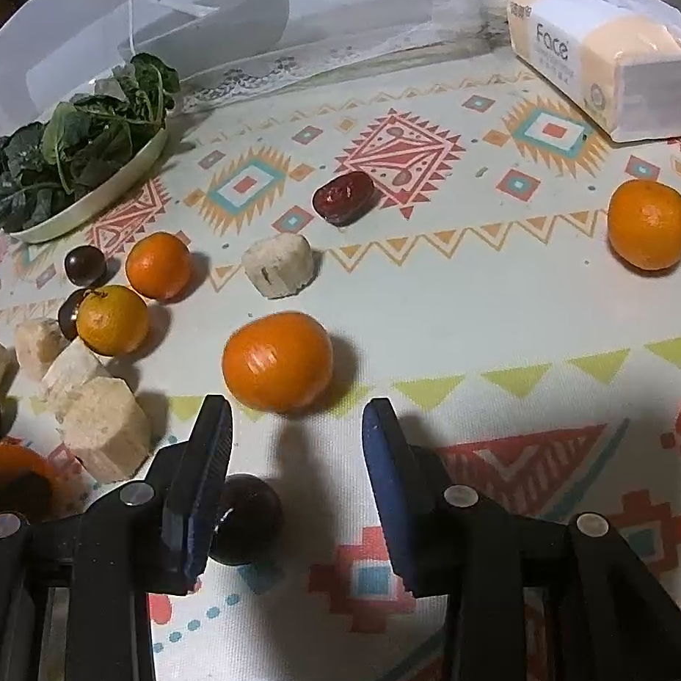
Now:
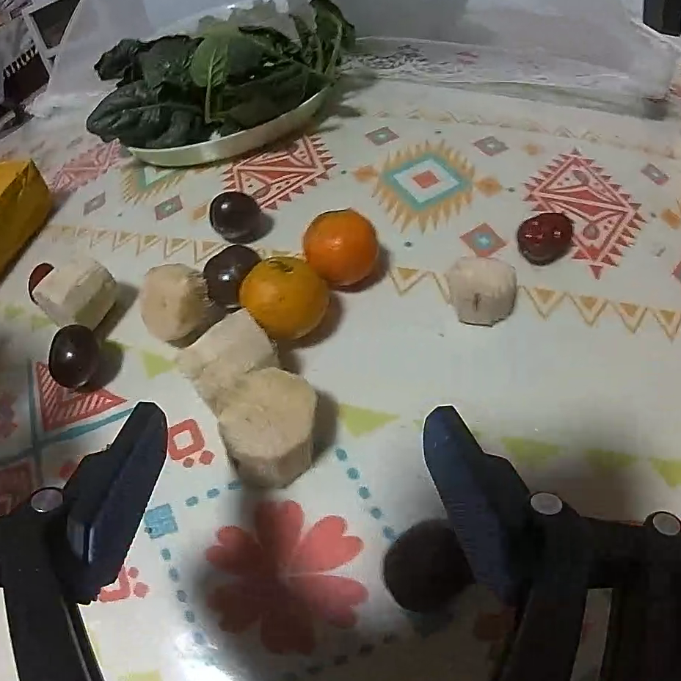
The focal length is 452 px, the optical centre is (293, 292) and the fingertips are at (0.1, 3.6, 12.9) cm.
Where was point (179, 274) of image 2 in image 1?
[35, 324]
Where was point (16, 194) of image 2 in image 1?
out of view
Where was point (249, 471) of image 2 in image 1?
[92, 466]
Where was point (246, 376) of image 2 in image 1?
[79, 389]
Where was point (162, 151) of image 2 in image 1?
[34, 229]
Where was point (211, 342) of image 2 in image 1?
[54, 370]
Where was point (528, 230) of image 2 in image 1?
[320, 197]
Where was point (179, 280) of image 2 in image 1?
[36, 329]
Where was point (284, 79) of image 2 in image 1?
[112, 137]
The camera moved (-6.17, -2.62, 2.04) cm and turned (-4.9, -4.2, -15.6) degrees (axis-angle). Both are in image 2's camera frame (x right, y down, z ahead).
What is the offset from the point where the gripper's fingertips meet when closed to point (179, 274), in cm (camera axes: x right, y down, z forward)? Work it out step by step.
Same point in image 1: (35, 324)
Lens distortion: too large to triangulate
Estimated depth ≈ 18.3 cm
Right of the camera = (x - centre x) · depth / focal length = (179 - 293) · 18.3 / 452 = -4.6 cm
Down from the camera = (y - centre y) · depth / focal length = (274 - 292) · 18.3 / 452 = -0.7 cm
From the fingertips = (right, down, depth) - fingertips = (-4.6, -0.7, 18.3) - (0.1, 3.6, 12.9) = (-4.7, -4.3, 5.4) cm
Is that point where the fingertips would close? no
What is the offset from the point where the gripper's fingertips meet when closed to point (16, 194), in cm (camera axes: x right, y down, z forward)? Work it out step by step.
Same point in image 1: out of view, so can't triangulate
Estimated depth ≈ 26.7 cm
Right of the camera ≈ -19.3 cm
Down from the camera ≈ -6.9 cm
From the fingertips = (right, down, depth) - fingertips = (-19.3, -6.9, 26.7) - (0.1, 3.6, 12.9) = (-19.4, -10.5, 13.8) cm
Is that point where the fingertips would close? no
